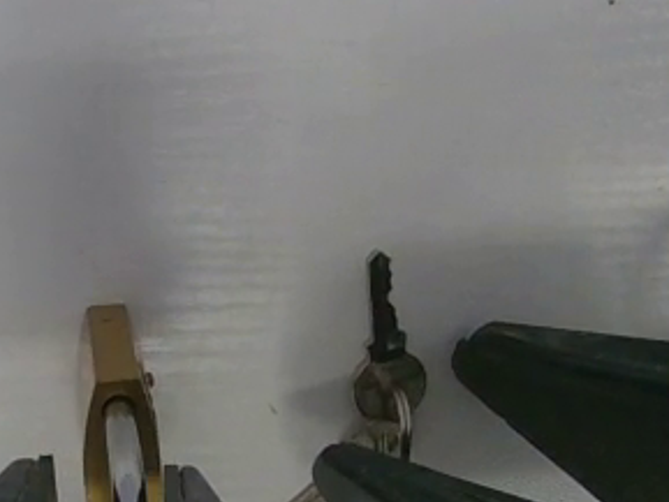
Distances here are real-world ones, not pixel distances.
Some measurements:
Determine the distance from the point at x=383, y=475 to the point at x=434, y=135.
6.0 cm
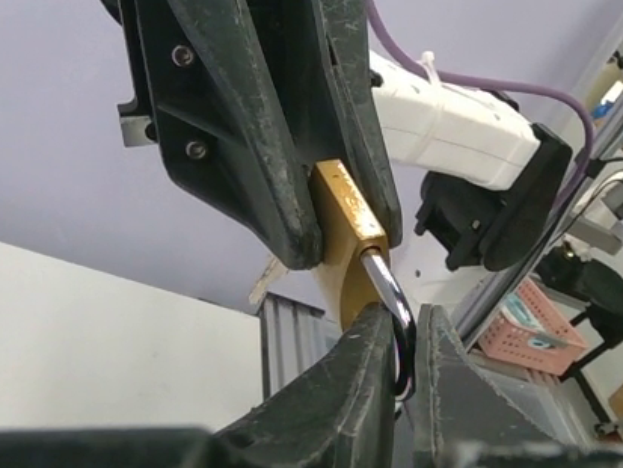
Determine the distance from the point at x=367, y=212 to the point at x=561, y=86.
83.5 cm
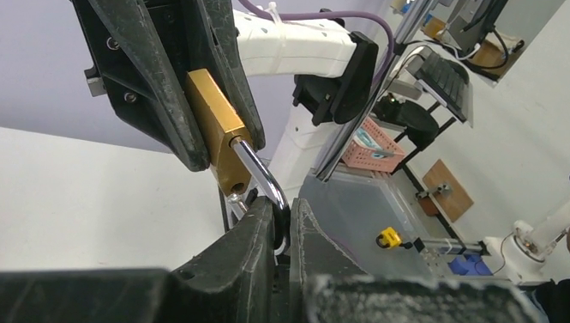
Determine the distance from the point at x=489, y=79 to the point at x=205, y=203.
244.1 cm
